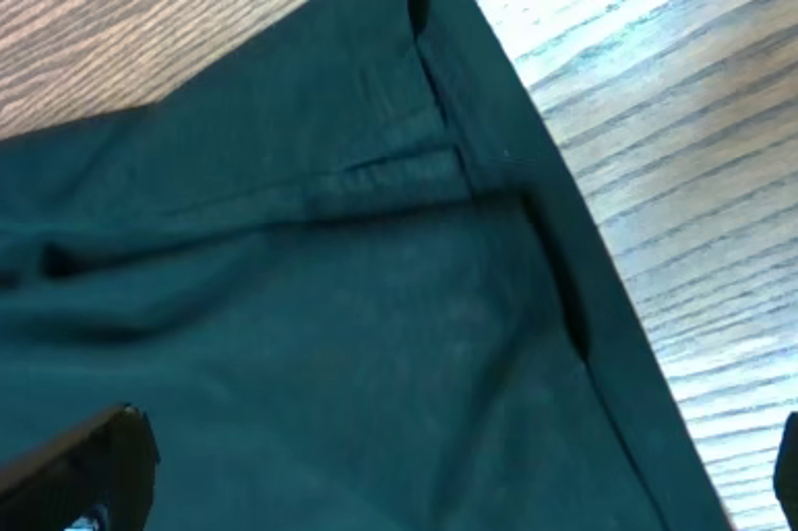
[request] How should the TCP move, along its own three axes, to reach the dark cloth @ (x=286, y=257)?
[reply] 7.1 cm to the left, 5.9 cm down and 15.5 cm forward
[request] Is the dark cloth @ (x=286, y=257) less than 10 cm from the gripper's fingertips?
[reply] nope
